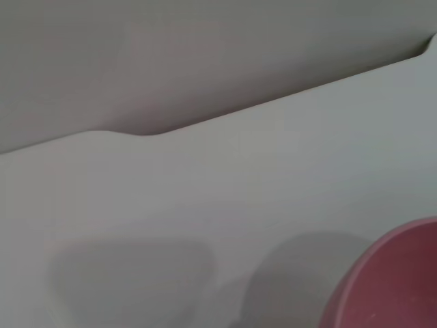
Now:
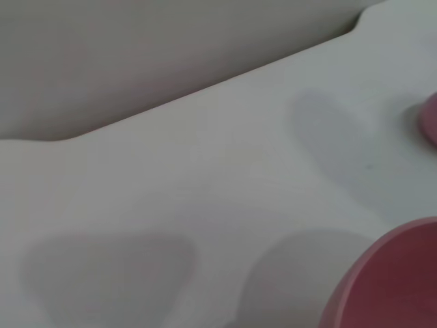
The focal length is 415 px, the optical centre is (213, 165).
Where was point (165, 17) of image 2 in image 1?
[255, 29]
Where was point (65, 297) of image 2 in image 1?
[151, 275]
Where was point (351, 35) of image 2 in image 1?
[420, 60]
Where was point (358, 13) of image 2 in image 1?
[429, 37]
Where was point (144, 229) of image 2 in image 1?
[222, 223]
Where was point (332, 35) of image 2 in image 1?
[401, 57]
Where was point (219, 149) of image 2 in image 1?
[292, 156]
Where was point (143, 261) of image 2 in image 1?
[221, 251]
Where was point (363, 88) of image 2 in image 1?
[434, 109]
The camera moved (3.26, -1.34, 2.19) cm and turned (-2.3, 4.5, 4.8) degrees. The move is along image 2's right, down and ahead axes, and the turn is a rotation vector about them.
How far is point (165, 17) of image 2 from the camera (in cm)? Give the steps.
Same point in image 1: (255, 29)
Lens distortion: small
With the camera's turn undone = (255, 29) rotated by (2.3, -4.5, -4.8) degrees = (210, 9)
Shift in x = 210 - 165 = 45 px
Pixels from centre = 210 - 213 = -3 px
Depth = (focal length * move right - pixels from centre * move ahead) / shift = (415 * 3.26 - (-3) * 2.19) / 45 = (1352.9 - (-6.57)) / 45 = 1359.47 / 45 = 30.2 cm
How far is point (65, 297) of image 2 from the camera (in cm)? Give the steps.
Same point in image 1: (151, 275)
Lens distortion: small
With the camera's turn undone = (151, 275) rotated by (2.3, -4.5, -4.8) degrees = (127, 265)
Shift in x = 127 - 65 = 62 px
Pixels from centre = 127 - 213 = -86 px
Depth = (focal length * move right - pixels from centre * move ahead) / shift = (415 * 3.26 - (-86) * 2.19) / 62 = (1352.9 - (-188.34)) / 62 = 1541.24 / 62 = 24.9 cm
